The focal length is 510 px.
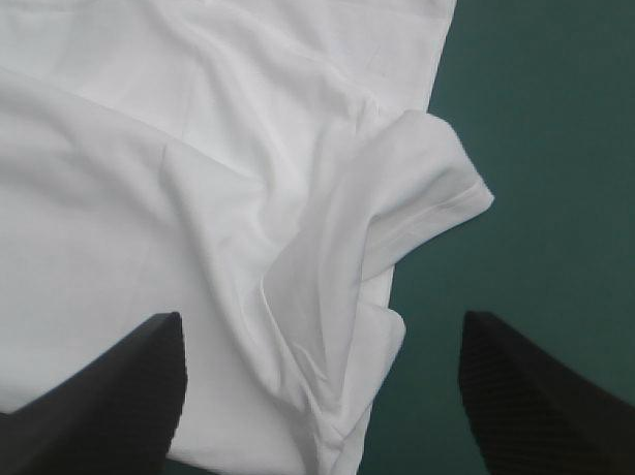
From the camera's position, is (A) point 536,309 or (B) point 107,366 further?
(A) point 536,309

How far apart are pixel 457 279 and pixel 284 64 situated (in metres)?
0.174

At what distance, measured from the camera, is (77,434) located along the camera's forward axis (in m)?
0.074

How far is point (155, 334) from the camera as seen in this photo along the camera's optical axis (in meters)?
0.106

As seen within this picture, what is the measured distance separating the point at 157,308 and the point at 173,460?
0.088 m

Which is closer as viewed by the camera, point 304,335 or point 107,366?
point 107,366

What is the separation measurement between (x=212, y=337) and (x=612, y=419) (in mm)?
261

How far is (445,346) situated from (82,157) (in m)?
0.249

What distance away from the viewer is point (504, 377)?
0.099 metres

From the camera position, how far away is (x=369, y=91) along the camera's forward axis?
324 millimetres

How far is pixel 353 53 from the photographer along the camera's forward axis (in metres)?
0.328

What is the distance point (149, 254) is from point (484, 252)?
8.04 inches

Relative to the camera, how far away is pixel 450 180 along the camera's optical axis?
0.311m

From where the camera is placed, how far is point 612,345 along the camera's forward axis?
303 mm

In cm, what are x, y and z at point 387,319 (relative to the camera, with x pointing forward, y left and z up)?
(28.5, -3.9, -4.5)

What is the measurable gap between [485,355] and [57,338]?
0.934 feet

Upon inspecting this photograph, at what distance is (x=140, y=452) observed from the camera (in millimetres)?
98

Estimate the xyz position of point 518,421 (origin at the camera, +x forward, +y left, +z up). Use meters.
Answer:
(0.094, -0.036, -0.033)

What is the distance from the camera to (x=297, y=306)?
10.85 inches

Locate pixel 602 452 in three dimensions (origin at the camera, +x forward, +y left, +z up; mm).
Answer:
(67, -36, -27)
